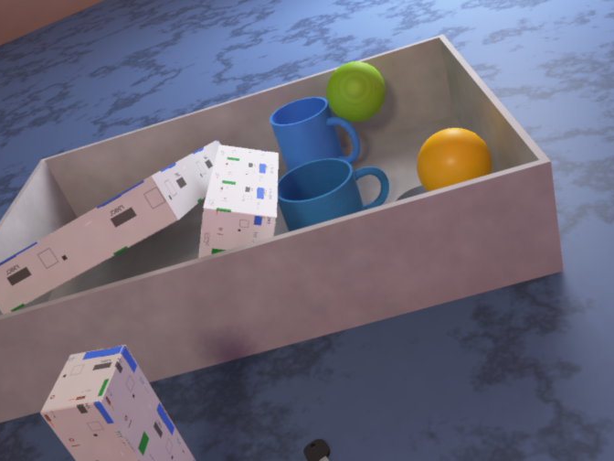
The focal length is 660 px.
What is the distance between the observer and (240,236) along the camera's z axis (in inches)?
24.39

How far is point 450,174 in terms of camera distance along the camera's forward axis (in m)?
0.656

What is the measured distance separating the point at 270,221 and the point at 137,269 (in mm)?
312

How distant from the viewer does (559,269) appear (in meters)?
0.620

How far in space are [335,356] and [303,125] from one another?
0.336 m

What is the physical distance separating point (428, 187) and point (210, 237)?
23.0cm

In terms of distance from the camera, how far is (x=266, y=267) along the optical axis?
23.65 inches

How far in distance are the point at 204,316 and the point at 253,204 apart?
0.117m

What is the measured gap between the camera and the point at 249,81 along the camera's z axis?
1366 millimetres

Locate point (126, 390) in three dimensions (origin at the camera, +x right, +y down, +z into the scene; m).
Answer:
(-0.108, 0.095, 0.395)

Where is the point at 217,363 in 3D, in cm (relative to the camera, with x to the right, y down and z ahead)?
(-8.9, 13.3, 65.8)

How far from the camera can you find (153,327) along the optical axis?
2.067 ft

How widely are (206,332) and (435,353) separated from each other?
0.218m

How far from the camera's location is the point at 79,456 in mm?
395

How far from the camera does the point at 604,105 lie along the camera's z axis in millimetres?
854

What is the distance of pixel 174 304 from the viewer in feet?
2.023

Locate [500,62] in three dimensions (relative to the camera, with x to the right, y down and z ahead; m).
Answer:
(0.313, -0.272, 1.067)
